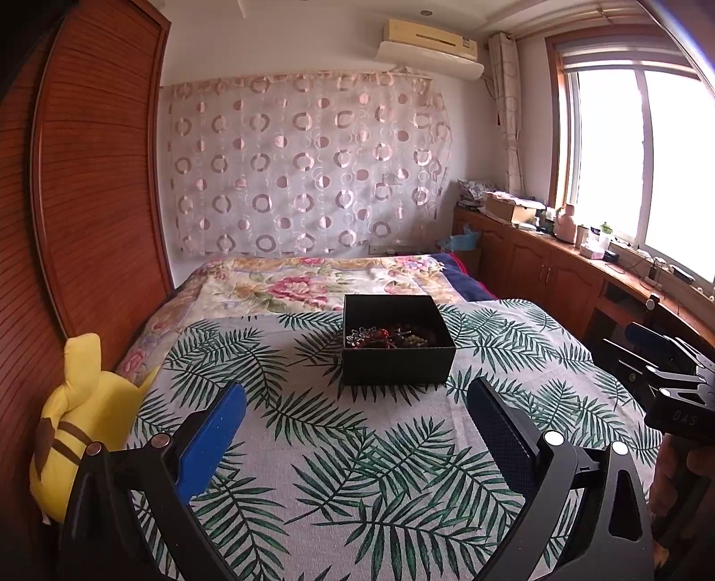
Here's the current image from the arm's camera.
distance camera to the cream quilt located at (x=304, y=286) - 125.3 centimeters
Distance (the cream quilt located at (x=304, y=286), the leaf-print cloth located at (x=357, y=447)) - 106.3 centimeters
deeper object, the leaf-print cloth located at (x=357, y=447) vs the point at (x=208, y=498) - the leaf-print cloth located at (x=357, y=447)
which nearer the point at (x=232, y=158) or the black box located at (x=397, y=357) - the black box located at (x=397, y=357)
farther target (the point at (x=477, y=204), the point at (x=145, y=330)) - the point at (x=477, y=204)
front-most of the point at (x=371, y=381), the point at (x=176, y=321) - the point at (x=371, y=381)
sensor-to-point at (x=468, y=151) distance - 200.3 centimeters
